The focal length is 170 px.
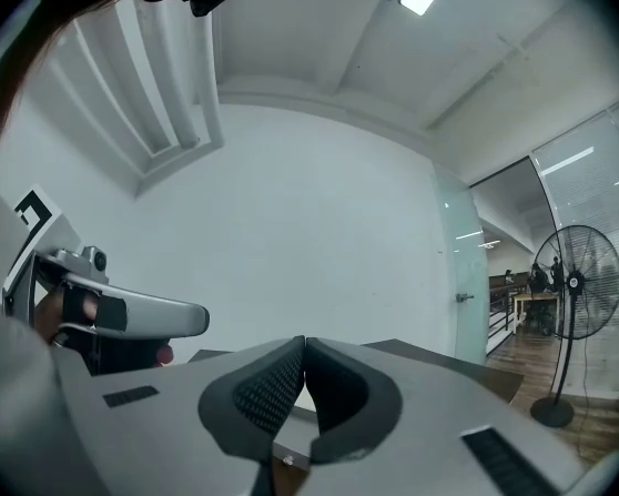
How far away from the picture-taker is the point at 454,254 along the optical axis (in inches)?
57.94

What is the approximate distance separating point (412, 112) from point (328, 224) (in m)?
2.95

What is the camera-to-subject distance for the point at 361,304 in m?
1.05

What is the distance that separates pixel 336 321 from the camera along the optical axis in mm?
987

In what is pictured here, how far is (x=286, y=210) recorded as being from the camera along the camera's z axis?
41.35 inches

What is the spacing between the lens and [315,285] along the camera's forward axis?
1.00 m

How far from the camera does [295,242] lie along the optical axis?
1021 mm

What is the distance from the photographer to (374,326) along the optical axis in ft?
3.44

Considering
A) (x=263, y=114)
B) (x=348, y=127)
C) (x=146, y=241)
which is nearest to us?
(x=146, y=241)

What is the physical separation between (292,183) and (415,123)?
9.118 ft

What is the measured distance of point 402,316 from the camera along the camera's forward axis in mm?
1132

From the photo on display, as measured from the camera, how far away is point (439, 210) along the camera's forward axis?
5.107ft

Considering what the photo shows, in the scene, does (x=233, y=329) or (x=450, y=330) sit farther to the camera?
(x=450, y=330)

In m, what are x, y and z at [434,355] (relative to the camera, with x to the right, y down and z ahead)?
(0.669, 0.566, 0.684)

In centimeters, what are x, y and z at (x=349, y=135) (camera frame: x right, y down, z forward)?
(38.3, -104.8, 139.6)

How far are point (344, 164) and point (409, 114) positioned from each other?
2.36 meters

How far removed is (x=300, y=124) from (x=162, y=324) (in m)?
1.61

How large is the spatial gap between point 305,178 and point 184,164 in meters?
0.85

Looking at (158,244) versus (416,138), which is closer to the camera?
(158,244)

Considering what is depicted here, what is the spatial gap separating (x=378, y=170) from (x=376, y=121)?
1172 mm

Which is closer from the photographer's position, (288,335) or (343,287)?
(288,335)

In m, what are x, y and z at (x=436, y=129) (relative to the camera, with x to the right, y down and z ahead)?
(2.314, -2.159, 2.282)

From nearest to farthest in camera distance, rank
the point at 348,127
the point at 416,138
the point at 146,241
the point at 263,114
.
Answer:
the point at 146,241
the point at 263,114
the point at 348,127
the point at 416,138
